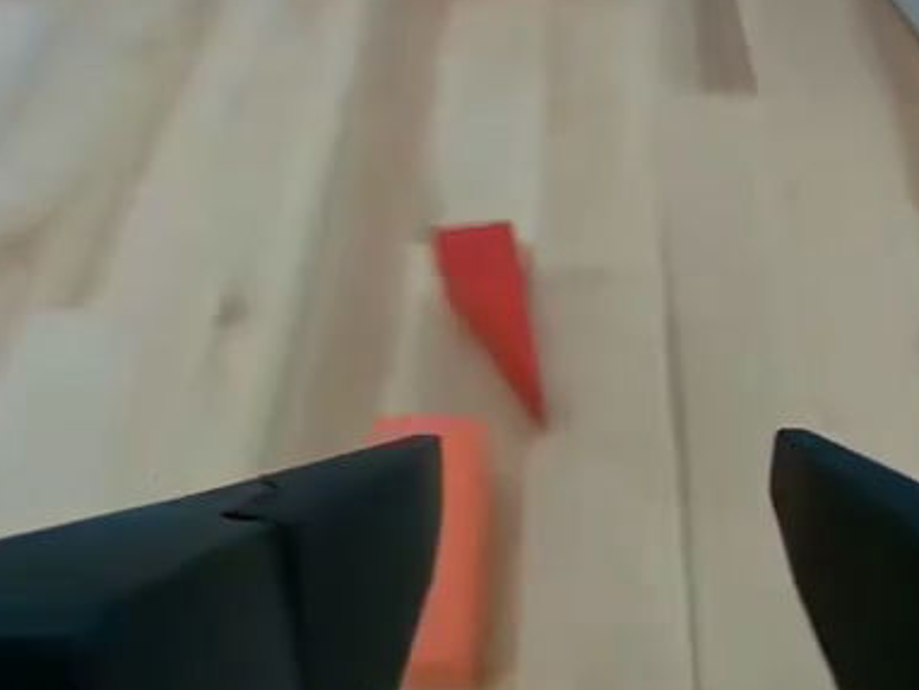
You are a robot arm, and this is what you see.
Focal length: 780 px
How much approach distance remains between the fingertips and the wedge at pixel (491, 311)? 13.1 centimeters
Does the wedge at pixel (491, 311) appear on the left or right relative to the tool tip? Left
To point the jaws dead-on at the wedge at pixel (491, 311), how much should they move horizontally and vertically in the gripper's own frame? 2.4 centimeters to the left, 2.1 centimeters down
